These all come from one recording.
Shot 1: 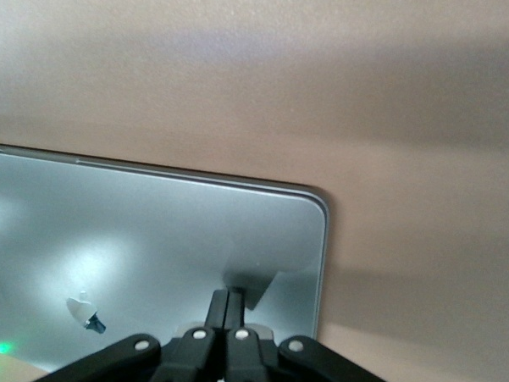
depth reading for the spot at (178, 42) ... 130 mm.
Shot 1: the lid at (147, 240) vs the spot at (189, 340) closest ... The spot at (189, 340).
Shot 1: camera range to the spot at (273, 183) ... 139 mm.
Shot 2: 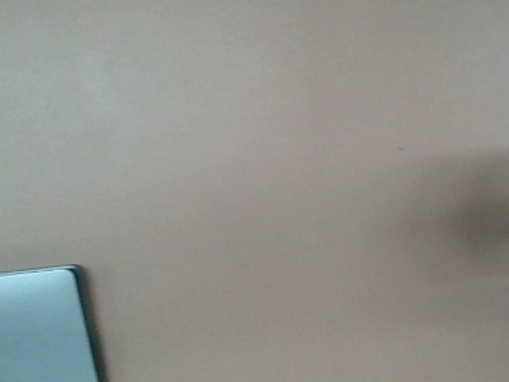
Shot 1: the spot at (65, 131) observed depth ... 169 mm.
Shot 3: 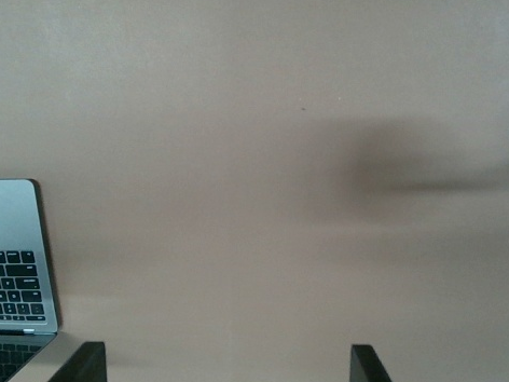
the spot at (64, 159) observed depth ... 508 mm.
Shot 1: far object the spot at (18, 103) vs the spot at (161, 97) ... The spot at (18, 103).
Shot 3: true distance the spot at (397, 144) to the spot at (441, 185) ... 73 mm.
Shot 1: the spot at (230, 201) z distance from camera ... 145 mm.
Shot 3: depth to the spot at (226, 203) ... 508 mm.
